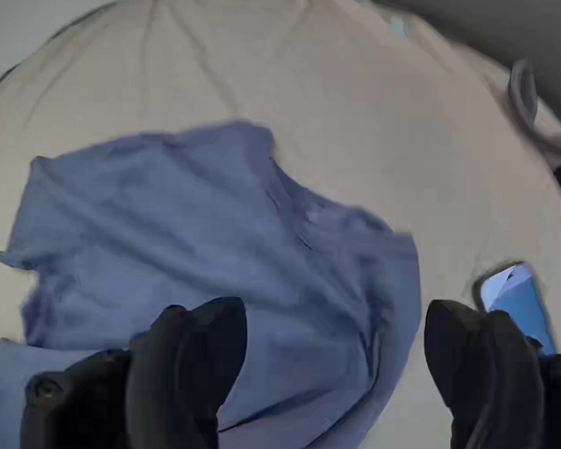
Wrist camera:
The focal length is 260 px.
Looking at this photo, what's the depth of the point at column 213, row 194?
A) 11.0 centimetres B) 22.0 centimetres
B
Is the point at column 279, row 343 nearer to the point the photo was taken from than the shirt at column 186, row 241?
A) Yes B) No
A
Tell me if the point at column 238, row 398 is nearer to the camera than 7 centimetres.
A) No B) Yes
A
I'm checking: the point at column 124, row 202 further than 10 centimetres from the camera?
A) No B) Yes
B
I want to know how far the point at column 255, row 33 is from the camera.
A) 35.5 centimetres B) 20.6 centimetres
A
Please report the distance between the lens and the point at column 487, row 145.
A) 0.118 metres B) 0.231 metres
B
